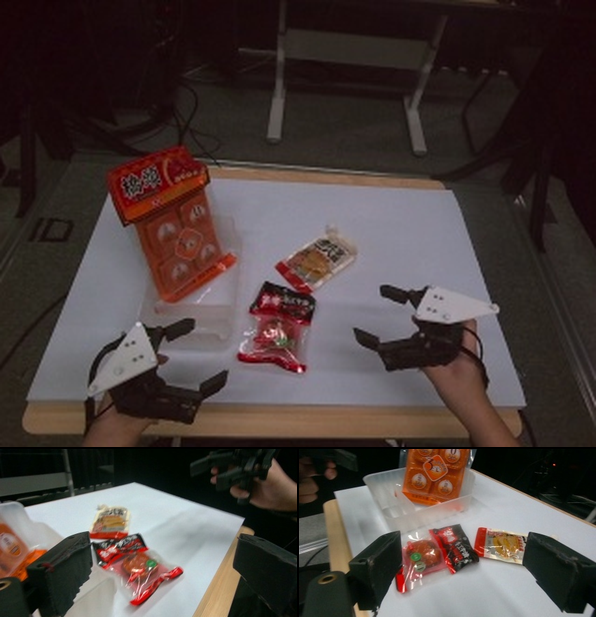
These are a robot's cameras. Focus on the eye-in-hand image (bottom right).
The yellow pack at (502, 545) sits 29.4 centimetres from the camera.
In the real scene, the yellow pack at (502, 545) and the red pack at (421, 557) are separated by 15.6 centimetres, point to point.
By my estimate, the surface at (376, 484) is 36.7 centimetres from the camera.
Measured point to point, the surface at (362, 493) and the surface at (444, 468) are 27.4 centimetres apart.
The actual distance between the surface at (337, 519) and the surface at (467, 505) is close to 34.3 centimetres.
The distance between the lens and the surface at (467, 505) is 39.8 centimetres.
The surface at (451, 576) and the surface at (385, 467) sit about 105.3 centimetres from each other.
